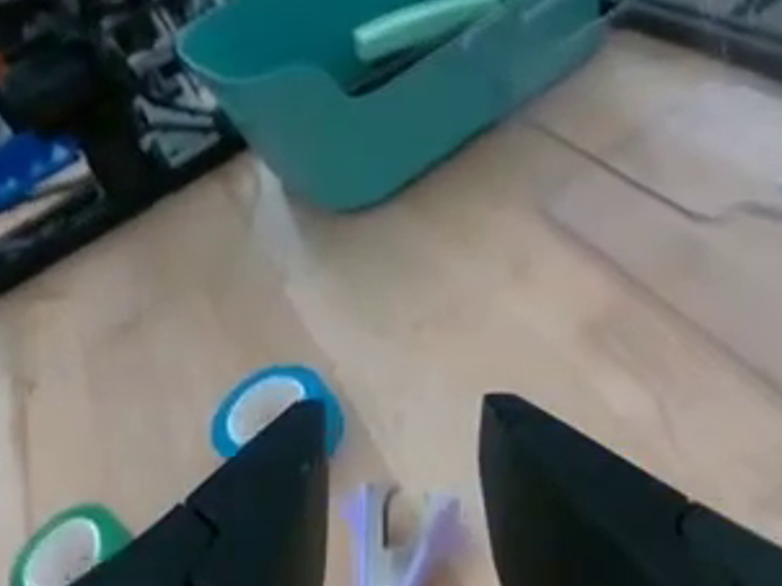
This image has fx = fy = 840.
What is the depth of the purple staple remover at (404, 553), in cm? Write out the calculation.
Physical size ~ 3.9 cm
Edges: (356, 553), (451, 553)
Apparent size = 451 - 356 = 95 px
Depth = focal length * physical size / apparent size = 840 * 3.9 / 95 = 34.5 cm
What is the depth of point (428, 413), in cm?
40.3
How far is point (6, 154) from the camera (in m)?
2.50
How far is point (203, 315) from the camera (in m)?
0.55
